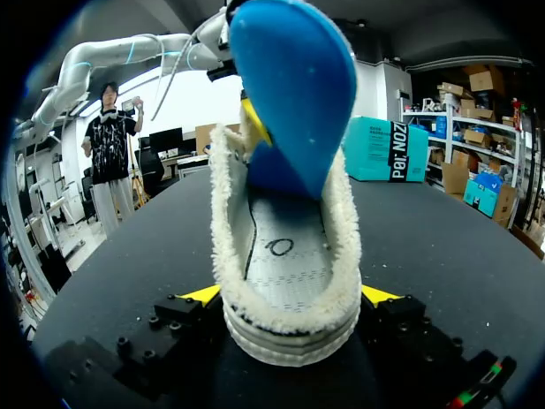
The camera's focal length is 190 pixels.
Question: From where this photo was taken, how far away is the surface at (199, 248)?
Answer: 0.173 m

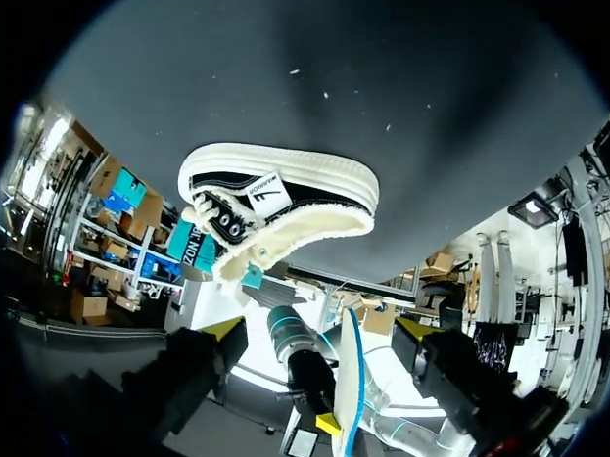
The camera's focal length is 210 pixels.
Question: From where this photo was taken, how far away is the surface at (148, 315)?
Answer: 2.969 m

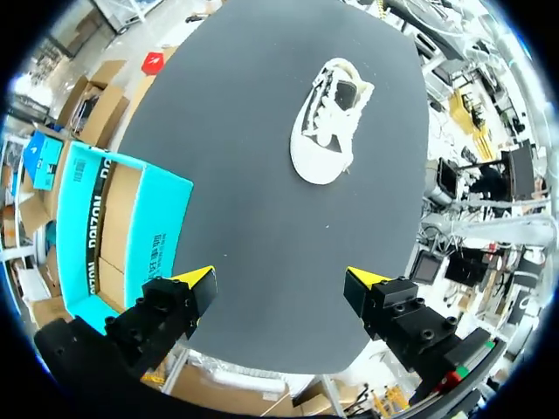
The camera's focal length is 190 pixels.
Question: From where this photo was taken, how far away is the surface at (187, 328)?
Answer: 0.062 m

